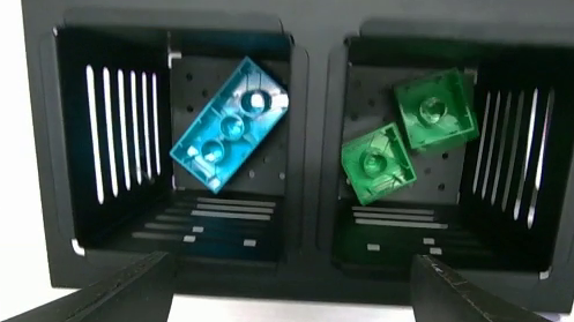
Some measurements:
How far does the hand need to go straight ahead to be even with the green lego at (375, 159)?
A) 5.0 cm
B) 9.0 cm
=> B
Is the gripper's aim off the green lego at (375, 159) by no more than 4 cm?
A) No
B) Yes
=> A
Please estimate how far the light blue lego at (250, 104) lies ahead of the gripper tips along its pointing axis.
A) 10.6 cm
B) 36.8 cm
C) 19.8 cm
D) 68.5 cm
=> A
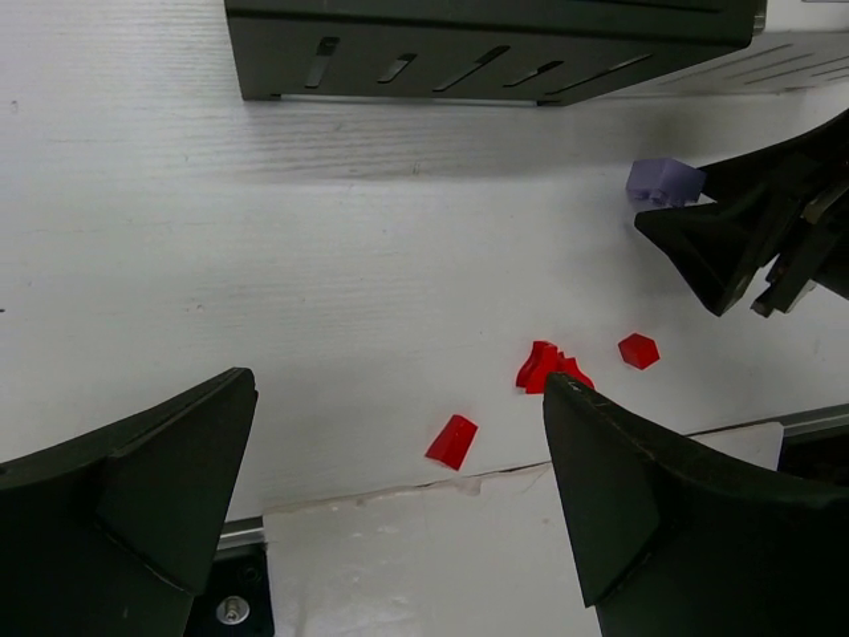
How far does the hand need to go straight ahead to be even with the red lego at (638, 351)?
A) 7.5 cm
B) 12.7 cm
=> B
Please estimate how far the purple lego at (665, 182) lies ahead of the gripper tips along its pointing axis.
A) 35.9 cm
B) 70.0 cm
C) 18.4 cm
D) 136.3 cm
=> C
